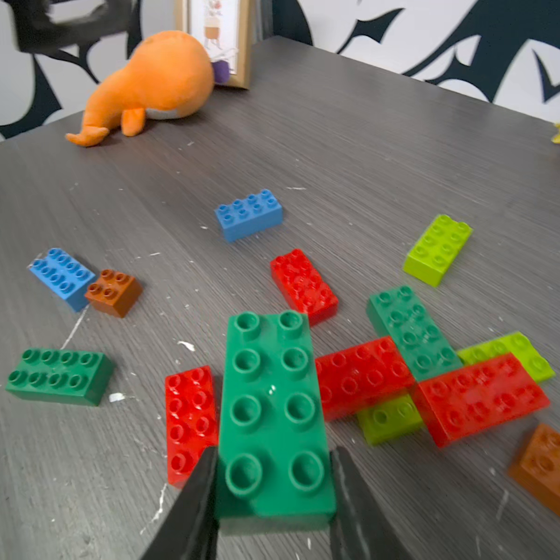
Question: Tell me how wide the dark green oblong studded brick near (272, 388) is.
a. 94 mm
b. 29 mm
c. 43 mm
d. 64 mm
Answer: b. 29 mm

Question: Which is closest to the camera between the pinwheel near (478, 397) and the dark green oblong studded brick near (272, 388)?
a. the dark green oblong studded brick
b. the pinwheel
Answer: a. the dark green oblong studded brick

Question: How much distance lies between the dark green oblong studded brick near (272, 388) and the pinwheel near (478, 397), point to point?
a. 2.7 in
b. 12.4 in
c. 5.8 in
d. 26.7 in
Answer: c. 5.8 in

